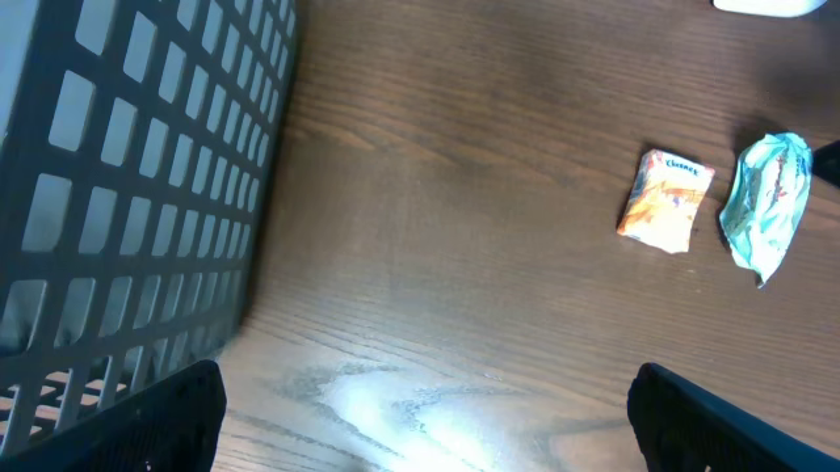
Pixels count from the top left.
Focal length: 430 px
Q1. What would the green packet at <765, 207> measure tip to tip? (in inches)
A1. 4 inches

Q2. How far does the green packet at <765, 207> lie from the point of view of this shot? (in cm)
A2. 33 centimeters

